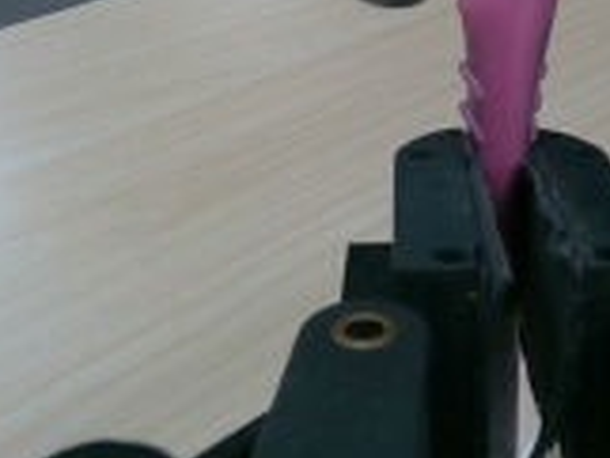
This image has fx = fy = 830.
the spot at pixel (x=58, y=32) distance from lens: 46.2 cm
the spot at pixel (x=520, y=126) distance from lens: 9.2 cm
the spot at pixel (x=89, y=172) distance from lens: 38.2 cm
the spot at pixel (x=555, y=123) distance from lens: 40.1 cm
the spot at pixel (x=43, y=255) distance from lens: 34.7 cm
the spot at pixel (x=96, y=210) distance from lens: 36.4 cm
